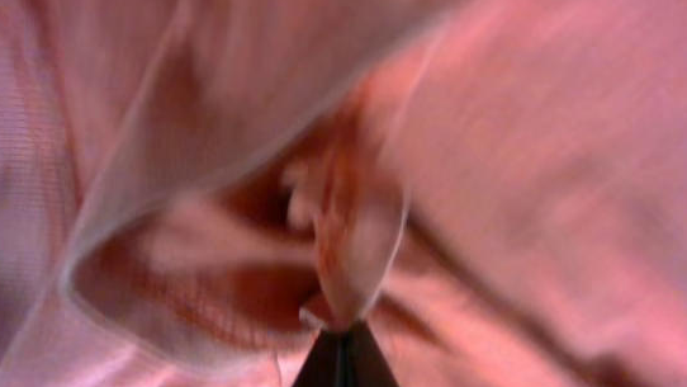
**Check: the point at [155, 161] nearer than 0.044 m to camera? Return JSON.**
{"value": false}

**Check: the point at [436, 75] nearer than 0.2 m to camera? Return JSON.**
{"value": true}

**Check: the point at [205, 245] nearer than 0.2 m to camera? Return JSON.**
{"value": true}

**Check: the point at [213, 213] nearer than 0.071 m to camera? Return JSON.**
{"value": false}

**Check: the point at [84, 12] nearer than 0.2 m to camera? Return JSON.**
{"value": true}

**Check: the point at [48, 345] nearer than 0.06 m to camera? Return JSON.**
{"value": false}

